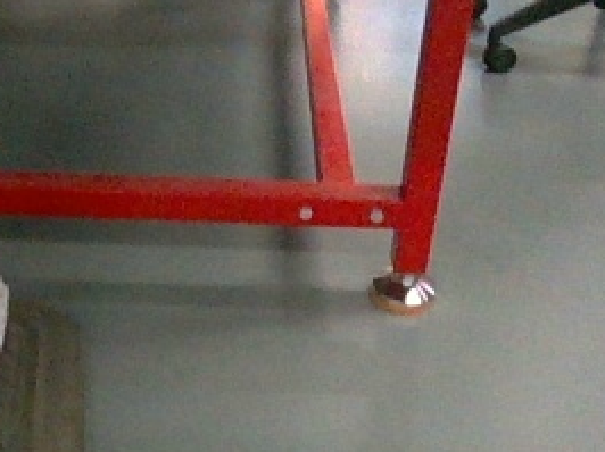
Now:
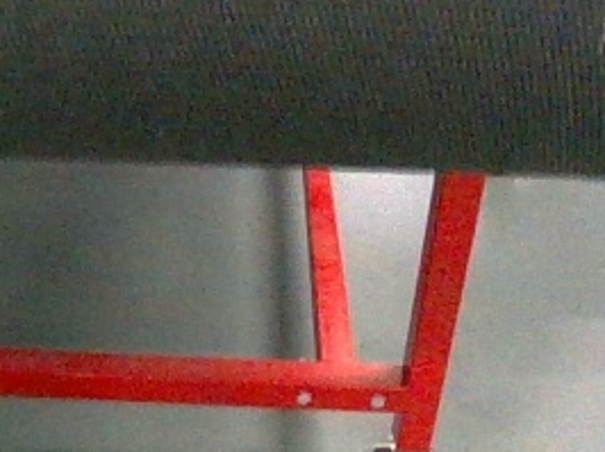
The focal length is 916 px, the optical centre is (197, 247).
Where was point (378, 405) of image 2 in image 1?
[377, 220]
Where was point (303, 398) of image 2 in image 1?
[305, 213]
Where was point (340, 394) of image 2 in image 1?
[340, 208]
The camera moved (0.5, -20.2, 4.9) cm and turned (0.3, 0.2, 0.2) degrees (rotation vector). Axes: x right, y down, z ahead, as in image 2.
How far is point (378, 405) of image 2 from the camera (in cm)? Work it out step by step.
Same point in image 1: (377, 220)
Lens distortion: small
Corrected for the turn = (377, 220) rotated by (-0.3, -0.2, -0.2) degrees = (374, 224)
Parallax in y = 224 - 405 = -181 px
Pixels from centre = 224 - 247 = -23 px
Depth = (focal length * move down - pixels from centre * move ahead) / parallax = (916 * (-20.2) - (-23) * 4.9) / (-181) = (-18503.2 - (-112.7)) / (-181) = -18390.5 / (-181) = 101.6 cm
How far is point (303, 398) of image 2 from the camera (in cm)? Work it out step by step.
Same point in image 1: (305, 213)
Lens distortion: small
Corrected for the turn = (305, 213) rotated by (-0.3, -0.2, -0.2) degrees = (302, 217)
Parallax in y = 217 - 398 = -181 px
Pixels from centre = 217 - 247 = -30 px
Depth = (focal length * move down - pixels from centre * move ahead) / parallax = (916 * (-20.2) - (-30) * 4.9) / (-181) = (-18503.2 - (-147)) / (-181) = -18356.2 / (-181) = 101.4 cm
